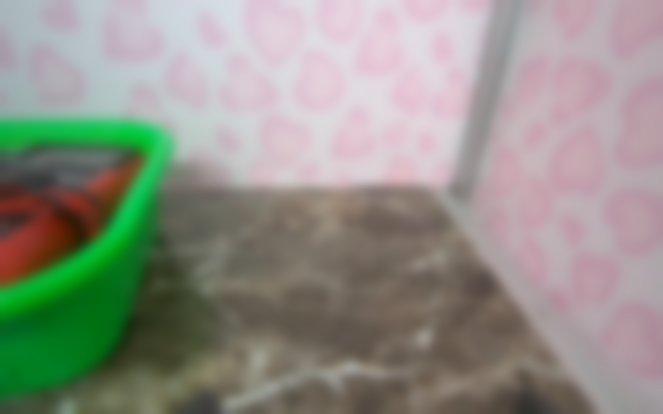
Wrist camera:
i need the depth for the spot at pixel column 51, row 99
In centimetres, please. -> 43.2 centimeters.
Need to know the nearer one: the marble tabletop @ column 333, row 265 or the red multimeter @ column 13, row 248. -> The red multimeter.
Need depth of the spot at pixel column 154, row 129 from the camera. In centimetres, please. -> 34.5 centimeters.
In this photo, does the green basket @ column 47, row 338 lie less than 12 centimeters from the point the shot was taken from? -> No.
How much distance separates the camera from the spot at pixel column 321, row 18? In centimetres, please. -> 41.5 centimeters.
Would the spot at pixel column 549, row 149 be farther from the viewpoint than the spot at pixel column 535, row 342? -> Yes.
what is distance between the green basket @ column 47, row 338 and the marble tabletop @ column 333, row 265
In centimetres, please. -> 20.9 centimeters.
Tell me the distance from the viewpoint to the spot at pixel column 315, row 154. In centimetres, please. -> 48.9 centimeters.
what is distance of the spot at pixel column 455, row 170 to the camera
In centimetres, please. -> 52.2 centimeters.
